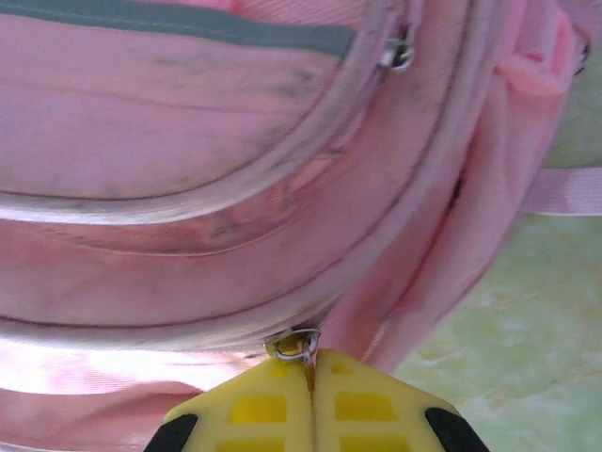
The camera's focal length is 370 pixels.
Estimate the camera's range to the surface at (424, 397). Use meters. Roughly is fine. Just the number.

0.07

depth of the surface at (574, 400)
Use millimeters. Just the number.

177

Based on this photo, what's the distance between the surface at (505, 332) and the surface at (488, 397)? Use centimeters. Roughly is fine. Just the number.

3

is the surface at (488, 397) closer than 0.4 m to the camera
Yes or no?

yes

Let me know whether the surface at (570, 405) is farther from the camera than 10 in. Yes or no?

no

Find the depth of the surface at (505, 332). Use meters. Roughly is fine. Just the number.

0.19

